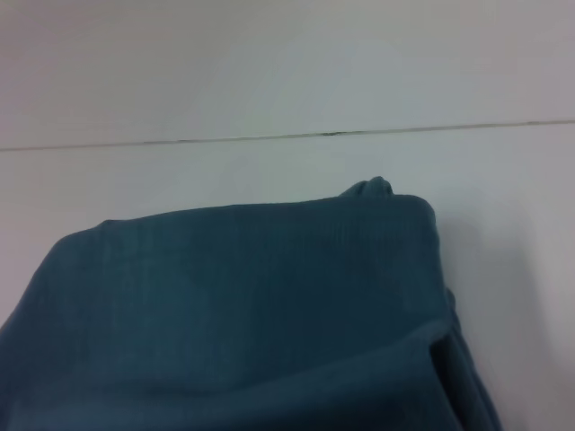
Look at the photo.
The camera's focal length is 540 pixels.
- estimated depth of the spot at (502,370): 21.6 centimetres.
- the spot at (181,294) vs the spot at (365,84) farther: The spot at (365,84).
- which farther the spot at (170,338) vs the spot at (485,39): The spot at (485,39).
